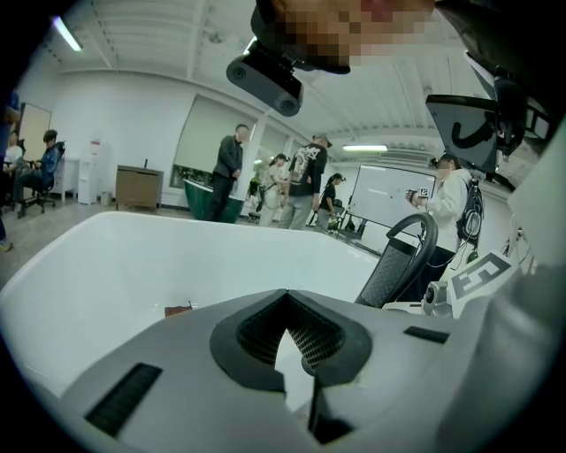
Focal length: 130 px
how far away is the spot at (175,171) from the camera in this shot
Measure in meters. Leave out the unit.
2.17

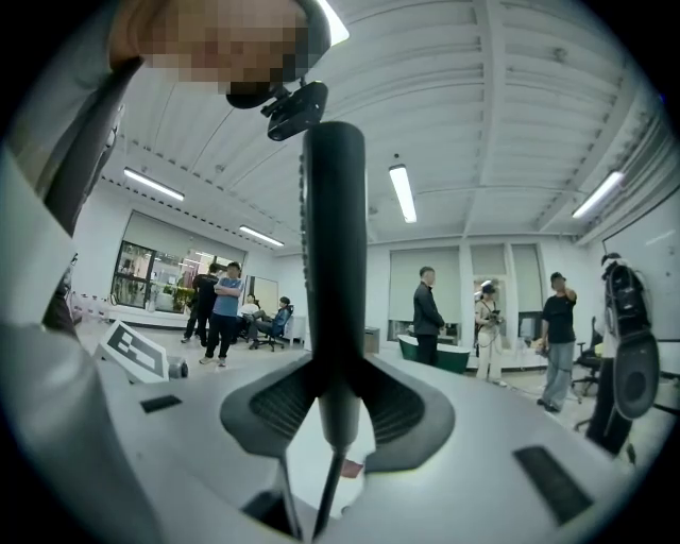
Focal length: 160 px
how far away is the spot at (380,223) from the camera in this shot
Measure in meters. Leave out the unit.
3.10

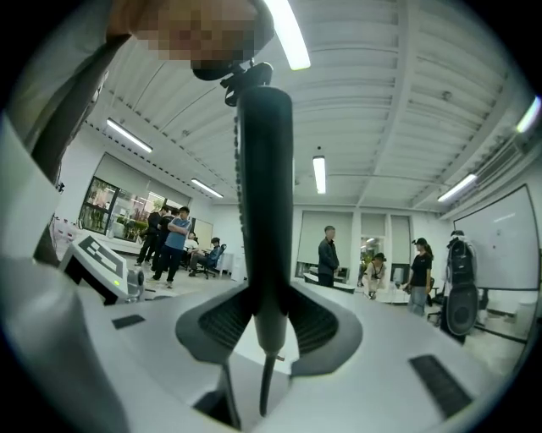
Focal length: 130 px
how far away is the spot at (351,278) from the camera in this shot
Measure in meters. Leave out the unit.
2.83

